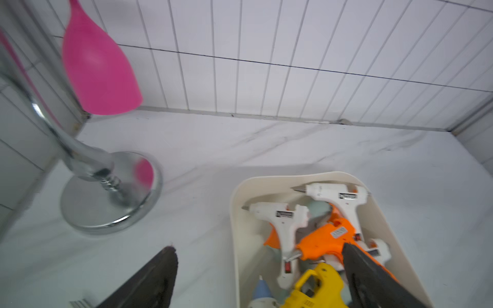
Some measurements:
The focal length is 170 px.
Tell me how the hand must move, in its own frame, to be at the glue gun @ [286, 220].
2.0 inches to the right, then 4.5 inches down, then 5.1 inches forward
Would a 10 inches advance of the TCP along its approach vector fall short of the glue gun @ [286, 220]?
no
